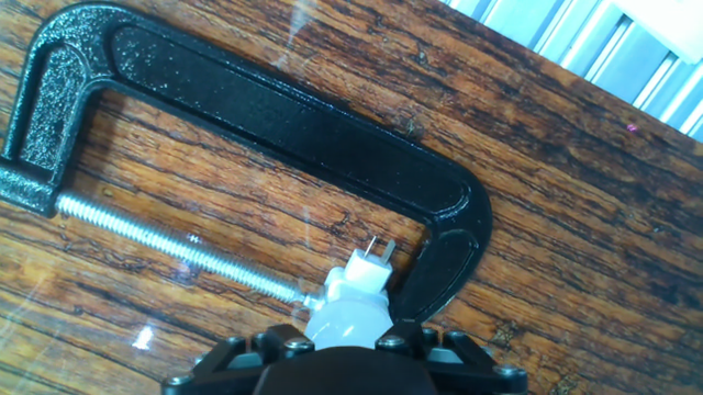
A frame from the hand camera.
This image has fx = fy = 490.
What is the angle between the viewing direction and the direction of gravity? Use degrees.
22°

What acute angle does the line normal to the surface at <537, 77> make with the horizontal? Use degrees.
90°

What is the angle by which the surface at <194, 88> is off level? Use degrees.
3°

